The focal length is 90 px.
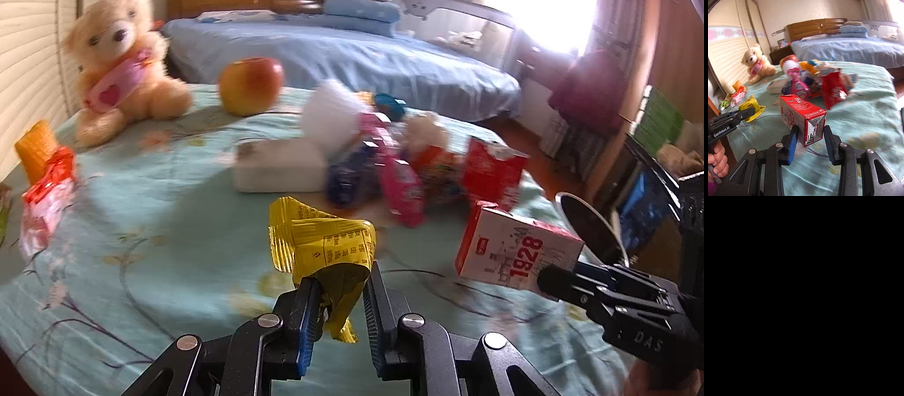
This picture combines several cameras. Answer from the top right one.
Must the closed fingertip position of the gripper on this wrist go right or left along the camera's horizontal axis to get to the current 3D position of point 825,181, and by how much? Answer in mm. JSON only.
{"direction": "right", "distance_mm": 19}

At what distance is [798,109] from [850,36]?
5.968 ft

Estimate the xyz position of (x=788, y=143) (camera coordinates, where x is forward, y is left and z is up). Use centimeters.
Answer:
(8.0, 1.7, -4.3)

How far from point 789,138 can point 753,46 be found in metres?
0.540

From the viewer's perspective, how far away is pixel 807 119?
0.097 metres

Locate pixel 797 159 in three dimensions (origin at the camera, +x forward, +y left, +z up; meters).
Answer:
(0.126, 0.015, -0.099)

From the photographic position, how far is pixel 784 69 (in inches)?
11.19

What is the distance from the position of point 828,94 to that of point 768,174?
0.159 meters

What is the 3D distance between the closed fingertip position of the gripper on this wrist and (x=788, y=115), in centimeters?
3.8

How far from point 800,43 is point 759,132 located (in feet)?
5.297

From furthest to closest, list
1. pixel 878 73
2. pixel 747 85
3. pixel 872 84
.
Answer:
pixel 747 85, pixel 878 73, pixel 872 84

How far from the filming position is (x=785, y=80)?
0.299 meters

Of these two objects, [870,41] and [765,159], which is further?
[870,41]

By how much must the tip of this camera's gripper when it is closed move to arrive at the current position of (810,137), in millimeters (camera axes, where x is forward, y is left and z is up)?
(-19, 2, -5)

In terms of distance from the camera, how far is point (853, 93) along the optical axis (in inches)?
8.11

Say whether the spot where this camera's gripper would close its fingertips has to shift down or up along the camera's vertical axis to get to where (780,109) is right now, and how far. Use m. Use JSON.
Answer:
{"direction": "up", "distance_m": 0.025}

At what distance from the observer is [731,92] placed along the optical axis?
54.2cm

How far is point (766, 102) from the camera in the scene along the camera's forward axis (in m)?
0.283

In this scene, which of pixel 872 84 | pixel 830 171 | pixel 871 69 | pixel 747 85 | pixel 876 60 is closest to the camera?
pixel 830 171

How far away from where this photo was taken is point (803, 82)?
0.243 meters

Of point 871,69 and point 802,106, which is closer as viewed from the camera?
point 802,106

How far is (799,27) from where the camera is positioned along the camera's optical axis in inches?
74.89

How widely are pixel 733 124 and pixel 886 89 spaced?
354mm

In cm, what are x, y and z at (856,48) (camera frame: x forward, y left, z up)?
(51.1, -34.6, 35.1)

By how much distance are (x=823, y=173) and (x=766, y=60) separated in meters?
0.545

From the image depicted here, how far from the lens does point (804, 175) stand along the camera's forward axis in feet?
0.333
